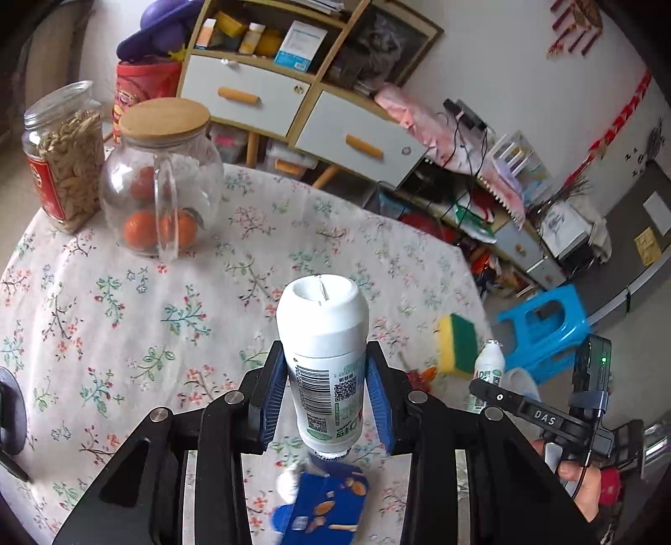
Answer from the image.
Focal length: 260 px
Is the camera closer to the point at (x=506, y=157) than to the point at (x=472, y=451)? Write 1 for yes and 0 for no.

0

Which of the point at (x=429, y=297) or the point at (x=479, y=134) is the shorter distance from the camera?

the point at (x=429, y=297)

Compare the depth of the point at (x=515, y=297) and the point at (x=180, y=171); which is closer to the camera?

the point at (x=180, y=171)

Camera-to-point at (x=321, y=184) range in mm?

948 millimeters

Compute the norm of the vector from the point at (x=321, y=184) to the point at (x=429, y=297). Use mm.

695 millimeters

Estimate the real-world distance between the point at (x=506, y=157) and the point at (x=472, y=451). Use mm.

1423 millimeters

In three-dimensional space, how far apart are the point at (x=479, y=134) and the point at (x=515, y=297) in mm?

1208 millimeters

